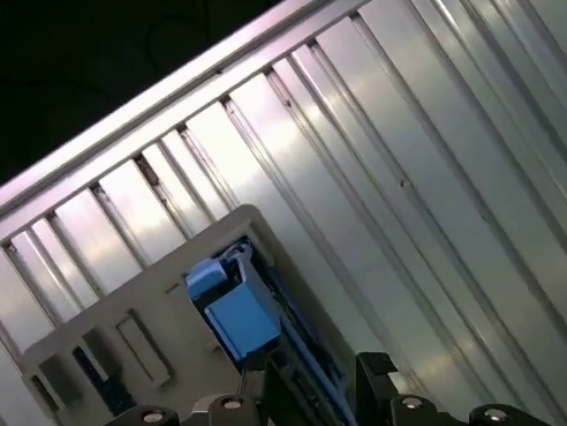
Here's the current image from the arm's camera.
the spot at pixel (33,102) distance from viewpoint	117 centimeters
the disk at pixel (242,313) depth	19 centimeters
camera-to-spot at pixel (405,331) distance	35 centimeters
